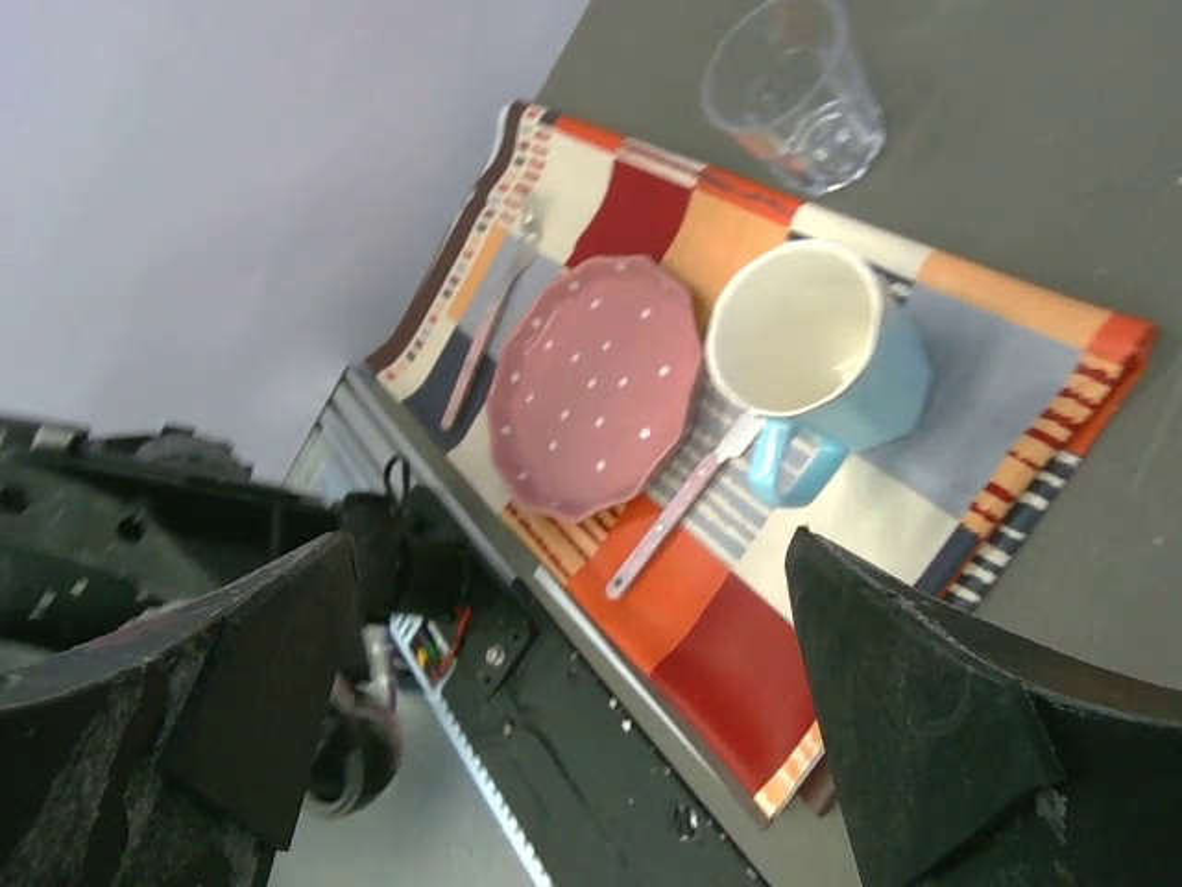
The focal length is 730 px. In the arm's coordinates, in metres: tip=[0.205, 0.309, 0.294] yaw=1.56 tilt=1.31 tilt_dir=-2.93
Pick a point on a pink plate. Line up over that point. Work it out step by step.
Pink plate: at (593, 392)
Spot straight below the gripper: (932, 650)
Offset right in the picture ≈ -0.200 m
Offset up in the picture ≈ 0.191 m
Picture right, in the arm's axes = (cos(yaw), sin(yaw)) = (cos(1.56), sin(1.56)) = (0.011, 1.000)
Picture up, in the arm's axes = (-sin(yaw), cos(yaw)) = (-1.000, 0.011)
Move = offset right × picture right + offset up × picture up = -0.200 × (0.011, 1.000) + 0.191 × (-1.000, 0.011) = (-0.193, -0.198) m
Target = tip + move = (0.205, 0.309) + (-0.193, -0.198) = (0.012, 0.111) m
Distance to move = √((-0.193)² + (-0.198)²) = 0.277 m
Lined up before the move (within 0.02 m)? 0.277 ≥ 0.02, so no
